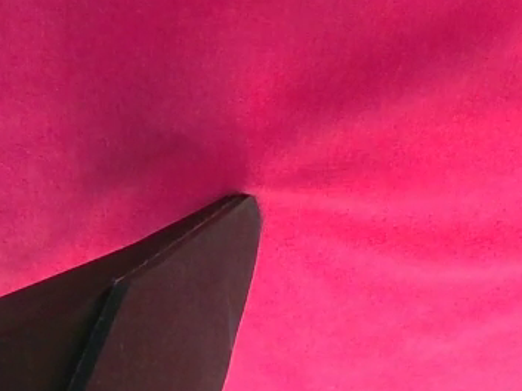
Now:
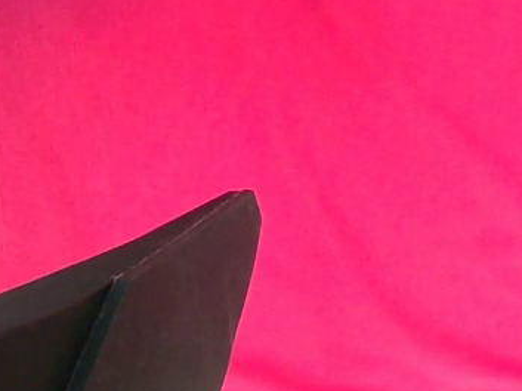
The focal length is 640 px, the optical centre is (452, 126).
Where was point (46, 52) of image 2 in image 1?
hidden
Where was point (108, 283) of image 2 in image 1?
on the gripper
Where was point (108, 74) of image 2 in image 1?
hidden
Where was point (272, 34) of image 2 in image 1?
[367, 292]
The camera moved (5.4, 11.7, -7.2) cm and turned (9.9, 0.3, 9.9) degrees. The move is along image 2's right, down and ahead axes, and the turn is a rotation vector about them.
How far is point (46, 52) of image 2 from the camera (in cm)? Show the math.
In image 1: hidden, so can't triangulate
Depth by eye: about 21.2 cm
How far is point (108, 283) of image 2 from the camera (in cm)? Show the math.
In image 1: it moves with the camera, so can't triangulate
Depth by eye: about 8.9 cm
